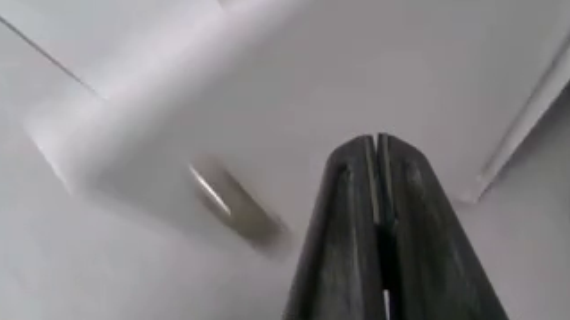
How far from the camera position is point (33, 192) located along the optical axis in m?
1.06

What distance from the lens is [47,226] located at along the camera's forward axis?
103.9 centimetres

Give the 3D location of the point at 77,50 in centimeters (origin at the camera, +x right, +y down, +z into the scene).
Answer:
(-25.1, -13.3, 74.3)

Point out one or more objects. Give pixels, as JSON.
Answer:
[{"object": "handle", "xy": [227, 202]}, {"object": "door", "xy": [358, 36]}]

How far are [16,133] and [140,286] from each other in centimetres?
36.8

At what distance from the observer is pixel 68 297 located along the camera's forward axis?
1015mm

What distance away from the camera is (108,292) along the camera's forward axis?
3.297 ft

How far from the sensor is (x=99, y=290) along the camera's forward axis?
100.9cm

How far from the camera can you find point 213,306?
965 mm

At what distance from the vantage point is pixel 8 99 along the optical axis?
3.666 feet

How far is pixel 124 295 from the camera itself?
999mm

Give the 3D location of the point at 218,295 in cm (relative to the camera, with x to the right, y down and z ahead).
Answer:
(-10.7, 22.3, 96.2)
